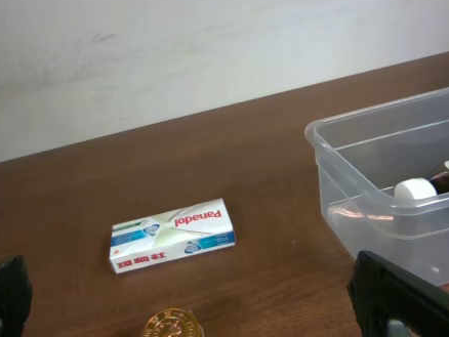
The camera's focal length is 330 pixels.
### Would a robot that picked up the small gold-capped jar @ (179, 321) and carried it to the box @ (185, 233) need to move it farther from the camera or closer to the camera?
farther

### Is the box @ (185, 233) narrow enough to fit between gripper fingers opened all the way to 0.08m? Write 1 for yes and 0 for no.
1

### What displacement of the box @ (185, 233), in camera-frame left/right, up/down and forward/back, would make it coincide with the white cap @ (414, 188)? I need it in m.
right: 0.200, up: 0.047, back: 0.041

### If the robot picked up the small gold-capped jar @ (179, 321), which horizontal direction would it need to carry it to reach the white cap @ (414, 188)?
right

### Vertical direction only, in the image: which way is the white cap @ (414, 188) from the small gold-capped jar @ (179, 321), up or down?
up

